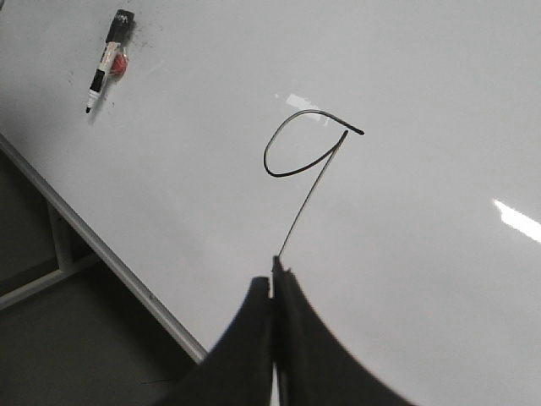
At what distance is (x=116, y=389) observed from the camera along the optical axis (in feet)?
3.468

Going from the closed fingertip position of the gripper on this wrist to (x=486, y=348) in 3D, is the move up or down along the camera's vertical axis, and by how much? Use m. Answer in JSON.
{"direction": "down", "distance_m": 0.088}

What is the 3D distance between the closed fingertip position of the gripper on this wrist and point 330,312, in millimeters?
293

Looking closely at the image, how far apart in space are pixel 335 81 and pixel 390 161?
0.099 metres

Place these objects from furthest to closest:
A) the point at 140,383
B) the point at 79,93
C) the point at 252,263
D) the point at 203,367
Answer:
the point at 140,383, the point at 79,93, the point at 252,263, the point at 203,367

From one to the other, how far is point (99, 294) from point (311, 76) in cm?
97.8

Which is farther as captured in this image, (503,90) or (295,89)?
(295,89)

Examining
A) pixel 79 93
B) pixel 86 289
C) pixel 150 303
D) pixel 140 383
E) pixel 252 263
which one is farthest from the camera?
pixel 86 289

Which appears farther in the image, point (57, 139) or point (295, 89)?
point (57, 139)

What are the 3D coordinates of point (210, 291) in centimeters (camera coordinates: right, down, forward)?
(-6.3, 10.9, 46.3)

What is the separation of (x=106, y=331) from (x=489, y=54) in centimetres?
109.7

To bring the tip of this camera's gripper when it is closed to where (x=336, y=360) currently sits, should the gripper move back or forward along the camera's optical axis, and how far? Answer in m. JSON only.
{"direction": "back", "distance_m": 0.044}

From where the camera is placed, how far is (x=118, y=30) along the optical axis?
0.537 metres

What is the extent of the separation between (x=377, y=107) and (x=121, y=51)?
0.354 metres

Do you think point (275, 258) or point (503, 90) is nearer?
point (503, 90)

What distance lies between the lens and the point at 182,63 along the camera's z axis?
506mm

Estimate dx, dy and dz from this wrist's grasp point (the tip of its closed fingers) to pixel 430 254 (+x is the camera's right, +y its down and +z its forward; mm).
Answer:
(134, 19, 236)

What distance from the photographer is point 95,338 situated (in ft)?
3.675

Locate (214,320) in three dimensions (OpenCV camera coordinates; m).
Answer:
(-0.059, 0.140, 0.457)

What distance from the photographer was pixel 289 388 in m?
0.064

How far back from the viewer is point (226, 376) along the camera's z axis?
0.068 meters

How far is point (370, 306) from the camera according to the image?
37.4 cm

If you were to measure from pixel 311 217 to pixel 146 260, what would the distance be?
0.737ft

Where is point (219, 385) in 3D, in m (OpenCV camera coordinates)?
(-0.008, 0.030, 0.066)

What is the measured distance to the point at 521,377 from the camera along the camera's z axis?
310mm

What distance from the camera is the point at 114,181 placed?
548mm

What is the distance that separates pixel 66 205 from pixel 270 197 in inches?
12.82
